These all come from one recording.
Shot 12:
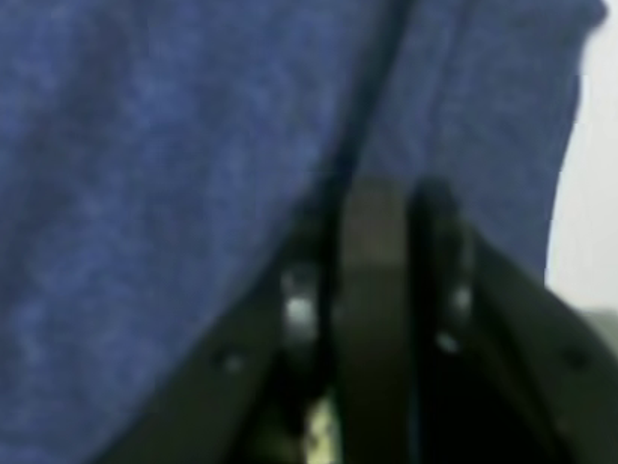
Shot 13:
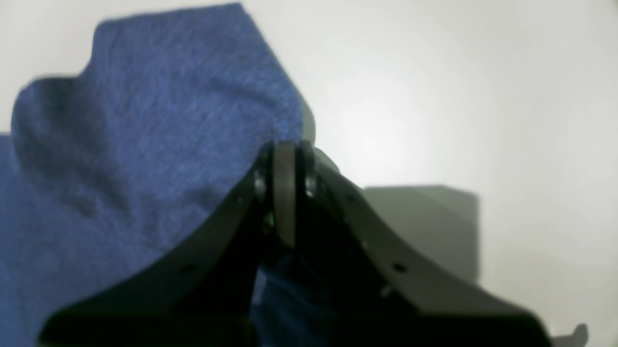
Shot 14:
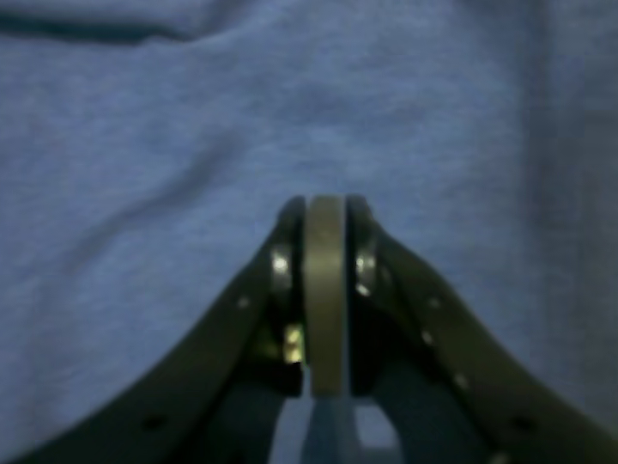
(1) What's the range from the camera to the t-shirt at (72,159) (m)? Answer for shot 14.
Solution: 0.191 m
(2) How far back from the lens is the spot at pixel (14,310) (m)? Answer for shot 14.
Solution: 0.185 m
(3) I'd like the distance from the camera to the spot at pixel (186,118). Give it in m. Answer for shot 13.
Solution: 0.136 m
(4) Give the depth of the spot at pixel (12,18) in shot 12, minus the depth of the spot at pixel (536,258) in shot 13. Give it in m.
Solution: 0.031 m
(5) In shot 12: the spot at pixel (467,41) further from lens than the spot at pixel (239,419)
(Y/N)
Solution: Y
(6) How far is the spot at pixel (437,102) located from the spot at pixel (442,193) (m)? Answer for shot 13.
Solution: 0.036 m
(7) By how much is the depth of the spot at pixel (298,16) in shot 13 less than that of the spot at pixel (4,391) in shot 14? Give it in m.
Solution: 0.058 m
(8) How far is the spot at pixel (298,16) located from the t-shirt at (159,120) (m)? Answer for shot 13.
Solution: 0.089 m
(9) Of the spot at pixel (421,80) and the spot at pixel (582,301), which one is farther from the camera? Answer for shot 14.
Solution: the spot at pixel (421,80)
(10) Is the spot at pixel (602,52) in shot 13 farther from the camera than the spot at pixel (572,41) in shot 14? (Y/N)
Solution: N
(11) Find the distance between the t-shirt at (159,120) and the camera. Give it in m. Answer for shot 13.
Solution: 0.141 m
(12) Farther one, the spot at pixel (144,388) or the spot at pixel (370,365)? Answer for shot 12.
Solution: the spot at pixel (144,388)
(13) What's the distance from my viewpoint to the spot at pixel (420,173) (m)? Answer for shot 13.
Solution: 0.106 m
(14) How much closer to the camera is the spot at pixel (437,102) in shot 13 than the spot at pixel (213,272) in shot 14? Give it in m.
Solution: 0.060 m
